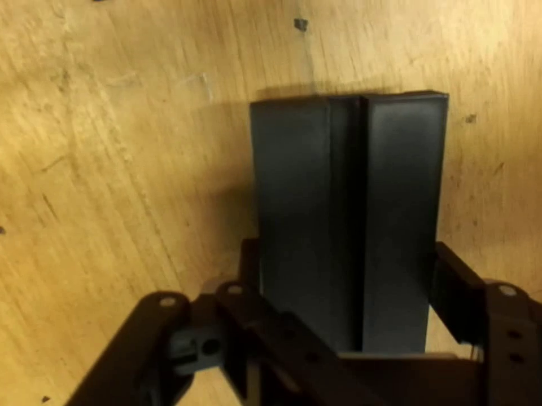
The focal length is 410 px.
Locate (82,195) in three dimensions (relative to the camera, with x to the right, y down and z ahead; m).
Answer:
(-0.076, -0.003, 0.166)

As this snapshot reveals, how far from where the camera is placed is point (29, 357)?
0.191 meters

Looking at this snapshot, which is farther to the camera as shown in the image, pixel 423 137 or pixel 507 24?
pixel 507 24

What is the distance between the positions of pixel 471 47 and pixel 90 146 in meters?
0.151

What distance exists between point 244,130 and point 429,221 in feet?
0.250

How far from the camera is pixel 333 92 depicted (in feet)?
0.527

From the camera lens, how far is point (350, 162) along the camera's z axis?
142 millimetres

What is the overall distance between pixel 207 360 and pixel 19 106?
11.5cm

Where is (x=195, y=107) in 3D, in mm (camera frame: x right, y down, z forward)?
(-29, -36, 158)

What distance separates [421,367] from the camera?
3.65 inches

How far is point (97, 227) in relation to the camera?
17.1 centimetres

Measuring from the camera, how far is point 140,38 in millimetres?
147

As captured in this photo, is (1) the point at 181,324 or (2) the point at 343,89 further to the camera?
(2) the point at 343,89

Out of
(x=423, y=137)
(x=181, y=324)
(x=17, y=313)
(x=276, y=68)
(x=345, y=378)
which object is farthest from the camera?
(x=17, y=313)

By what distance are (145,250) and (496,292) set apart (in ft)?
0.432

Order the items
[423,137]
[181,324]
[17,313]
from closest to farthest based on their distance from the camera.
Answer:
[181,324] < [423,137] < [17,313]

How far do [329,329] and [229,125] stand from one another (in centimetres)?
8.8

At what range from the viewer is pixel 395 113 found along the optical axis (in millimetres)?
131

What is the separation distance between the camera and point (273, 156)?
0.135m

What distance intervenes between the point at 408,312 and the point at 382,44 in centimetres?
10.1

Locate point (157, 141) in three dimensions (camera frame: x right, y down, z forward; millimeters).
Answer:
(-44, -24, 161)

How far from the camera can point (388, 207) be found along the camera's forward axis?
142 mm

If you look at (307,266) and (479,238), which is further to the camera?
(479,238)
